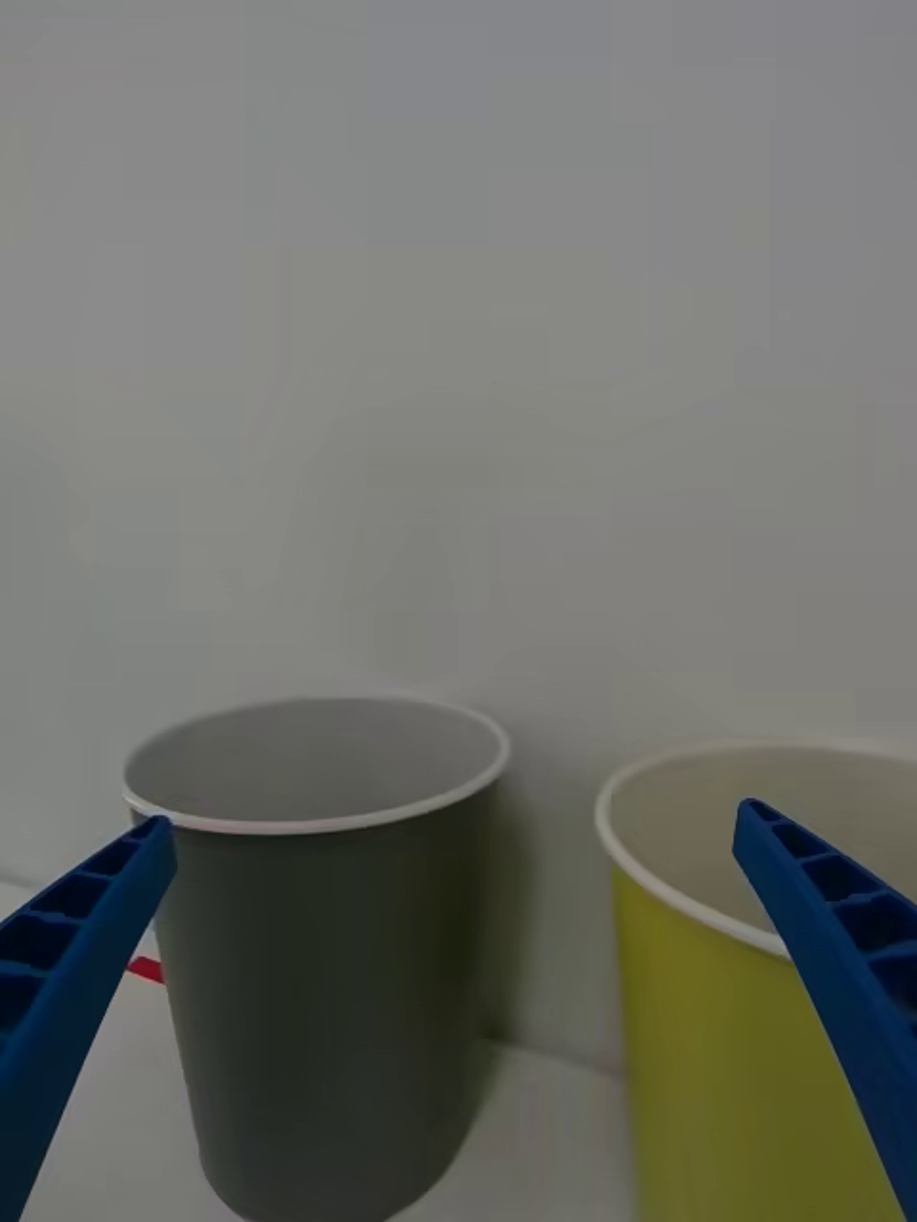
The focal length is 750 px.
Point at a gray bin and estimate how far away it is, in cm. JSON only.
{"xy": [319, 930], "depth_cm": 32.4}
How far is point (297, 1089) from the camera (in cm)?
34.6
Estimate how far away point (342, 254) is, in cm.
45.7
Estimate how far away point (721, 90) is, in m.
0.356
